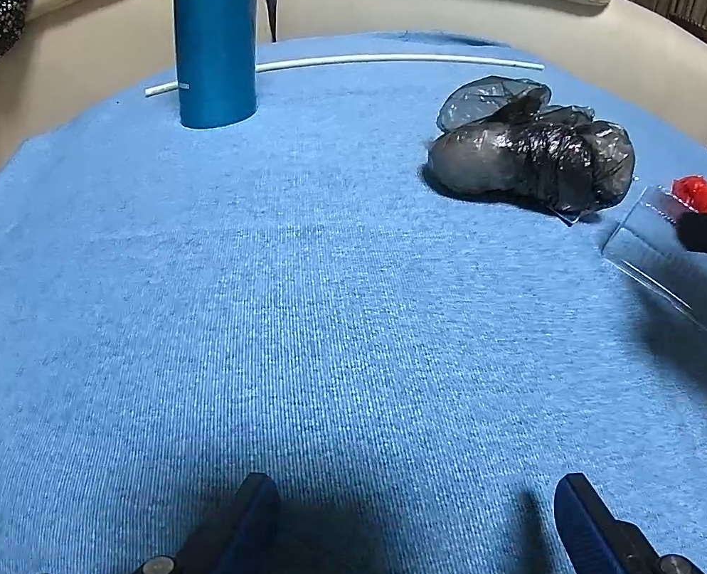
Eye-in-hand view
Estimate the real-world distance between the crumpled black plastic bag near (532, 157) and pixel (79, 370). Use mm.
Around 243 millimeters.
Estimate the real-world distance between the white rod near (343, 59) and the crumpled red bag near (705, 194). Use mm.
Around 407 millimeters.
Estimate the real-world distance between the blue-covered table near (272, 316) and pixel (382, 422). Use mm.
Around 64 millimeters.
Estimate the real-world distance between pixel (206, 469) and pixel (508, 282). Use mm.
Around 153 millimeters.
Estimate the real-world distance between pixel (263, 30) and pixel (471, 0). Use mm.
Around 337 millimeters.
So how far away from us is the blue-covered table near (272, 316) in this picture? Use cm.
It's roughly 17.5 centimeters from the lens.
